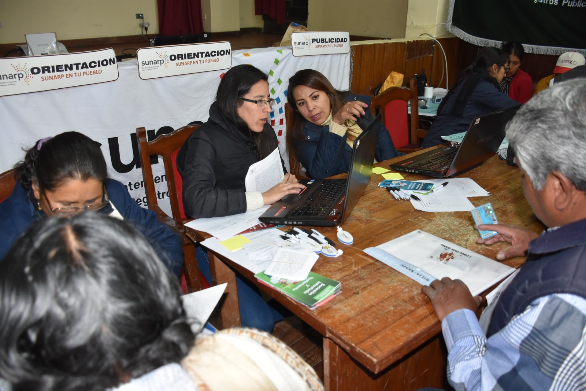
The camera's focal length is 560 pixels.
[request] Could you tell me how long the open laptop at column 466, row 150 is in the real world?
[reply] approximately 0.40 meters
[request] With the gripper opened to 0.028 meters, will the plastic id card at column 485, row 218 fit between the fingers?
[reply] no
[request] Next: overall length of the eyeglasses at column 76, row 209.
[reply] approximately 0.12 meters
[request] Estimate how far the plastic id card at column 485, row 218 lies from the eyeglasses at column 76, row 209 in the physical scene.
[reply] approximately 0.90 meters
